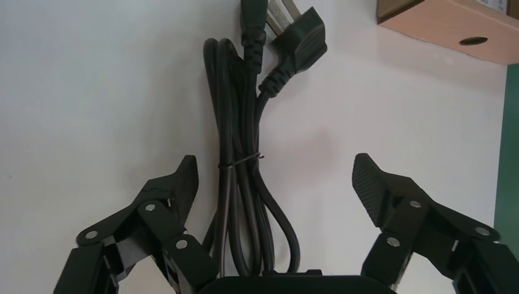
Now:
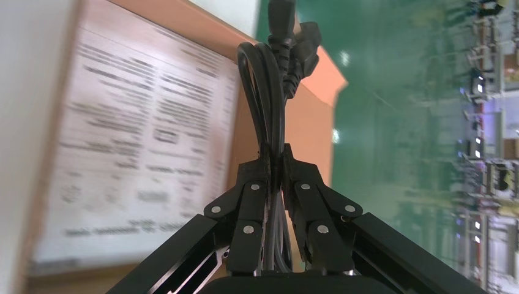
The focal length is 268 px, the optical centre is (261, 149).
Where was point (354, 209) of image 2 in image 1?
on the gripper
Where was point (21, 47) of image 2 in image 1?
out of view
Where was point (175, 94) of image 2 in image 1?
out of view
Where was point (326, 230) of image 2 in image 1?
on the gripper
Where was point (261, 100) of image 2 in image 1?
moved
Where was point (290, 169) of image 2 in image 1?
on the gripper
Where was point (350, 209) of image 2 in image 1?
on the gripper
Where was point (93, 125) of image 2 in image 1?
out of view
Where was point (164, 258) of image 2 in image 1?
on the gripper
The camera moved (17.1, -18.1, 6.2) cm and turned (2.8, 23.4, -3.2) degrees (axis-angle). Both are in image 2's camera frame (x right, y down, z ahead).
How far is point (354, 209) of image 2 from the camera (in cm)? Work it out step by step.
In image 1: it moves with the camera, so can't triangulate
Estimated depth: about 9.9 cm
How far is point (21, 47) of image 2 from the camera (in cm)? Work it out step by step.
In image 1: out of view, so can't triangulate
Estimated depth: about 17.8 cm
